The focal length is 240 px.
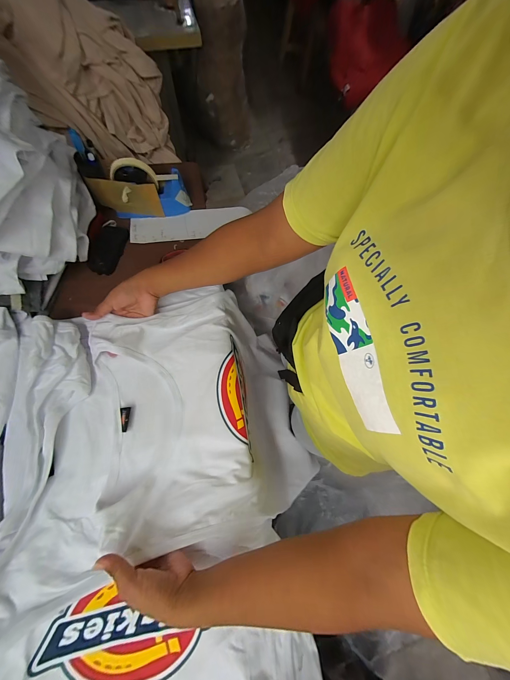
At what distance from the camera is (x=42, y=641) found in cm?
31.9

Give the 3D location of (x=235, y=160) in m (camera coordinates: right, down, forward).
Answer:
(-0.132, -1.231, 1.679)

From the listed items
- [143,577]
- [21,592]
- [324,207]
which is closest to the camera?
[324,207]

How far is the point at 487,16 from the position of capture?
0.450 feet

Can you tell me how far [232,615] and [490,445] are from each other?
1.042ft

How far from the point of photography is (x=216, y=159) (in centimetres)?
163.9

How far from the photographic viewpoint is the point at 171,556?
33.6 cm

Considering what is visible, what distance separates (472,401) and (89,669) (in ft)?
1.800

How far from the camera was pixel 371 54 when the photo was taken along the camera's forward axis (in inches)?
51.85

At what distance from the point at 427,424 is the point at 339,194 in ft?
0.713

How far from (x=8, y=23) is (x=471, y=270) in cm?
77.8

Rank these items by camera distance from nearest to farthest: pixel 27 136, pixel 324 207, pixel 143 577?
pixel 324 207 → pixel 143 577 → pixel 27 136

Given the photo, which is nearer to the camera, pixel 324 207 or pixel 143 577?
pixel 324 207

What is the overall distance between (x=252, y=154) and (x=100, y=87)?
1431mm

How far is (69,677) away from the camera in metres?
0.313

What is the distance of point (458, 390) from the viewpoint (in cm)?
15.7

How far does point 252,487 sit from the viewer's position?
41.3 centimetres

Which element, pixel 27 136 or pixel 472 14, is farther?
pixel 27 136

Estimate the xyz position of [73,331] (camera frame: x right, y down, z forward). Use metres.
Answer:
(-0.322, -0.015, 0.434)

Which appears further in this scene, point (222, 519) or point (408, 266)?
point (222, 519)

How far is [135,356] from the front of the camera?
1.447ft

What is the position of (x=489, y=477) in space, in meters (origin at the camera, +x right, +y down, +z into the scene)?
(0.140, 0.082, 0.146)

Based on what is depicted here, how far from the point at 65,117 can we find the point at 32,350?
0.463 meters
